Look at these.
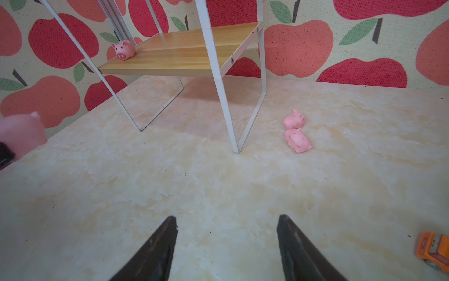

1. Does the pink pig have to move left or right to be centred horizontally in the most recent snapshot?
Right.
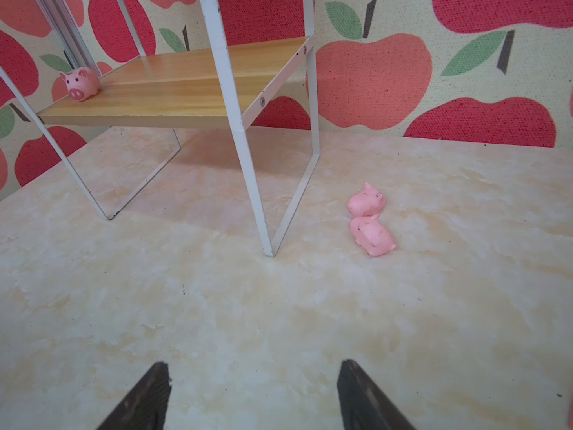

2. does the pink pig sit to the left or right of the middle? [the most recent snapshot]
Left.
